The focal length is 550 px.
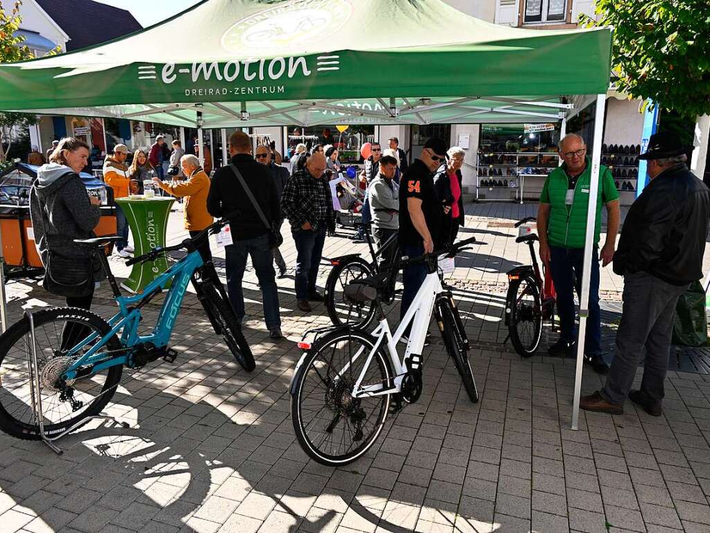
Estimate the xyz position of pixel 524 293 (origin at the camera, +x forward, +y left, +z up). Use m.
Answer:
(5.21, -1.62, -0.26)

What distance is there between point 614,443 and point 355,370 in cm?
188

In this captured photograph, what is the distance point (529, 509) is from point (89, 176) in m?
7.48

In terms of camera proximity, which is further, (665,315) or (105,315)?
(105,315)

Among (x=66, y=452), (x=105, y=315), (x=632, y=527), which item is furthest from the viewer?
(x=105, y=315)

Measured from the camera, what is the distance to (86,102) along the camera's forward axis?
429cm

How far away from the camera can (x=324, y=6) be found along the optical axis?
5.06m

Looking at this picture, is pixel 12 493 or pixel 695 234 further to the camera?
pixel 695 234

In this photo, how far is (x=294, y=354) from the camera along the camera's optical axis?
5117 mm

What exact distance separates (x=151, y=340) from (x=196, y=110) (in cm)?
430

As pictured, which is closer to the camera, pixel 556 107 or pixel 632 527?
pixel 632 527

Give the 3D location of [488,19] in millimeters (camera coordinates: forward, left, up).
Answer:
(16737, -4084, 7573)

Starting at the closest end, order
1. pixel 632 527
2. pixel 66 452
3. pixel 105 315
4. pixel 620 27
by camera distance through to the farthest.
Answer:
pixel 632 527, pixel 66 452, pixel 620 27, pixel 105 315

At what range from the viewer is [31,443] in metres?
3.57

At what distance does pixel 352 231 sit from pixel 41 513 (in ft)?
30.8

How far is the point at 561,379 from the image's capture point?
4.70m

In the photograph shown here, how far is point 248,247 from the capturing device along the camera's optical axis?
5351mm

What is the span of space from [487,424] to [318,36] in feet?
10.6

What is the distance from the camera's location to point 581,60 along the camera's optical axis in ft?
10.9

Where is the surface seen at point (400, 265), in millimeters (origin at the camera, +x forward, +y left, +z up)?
(4250, -356, 11)

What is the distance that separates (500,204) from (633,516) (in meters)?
14.3

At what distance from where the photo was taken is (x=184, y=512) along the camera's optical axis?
9.60 ft

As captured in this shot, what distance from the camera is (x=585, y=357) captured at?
4.95 m
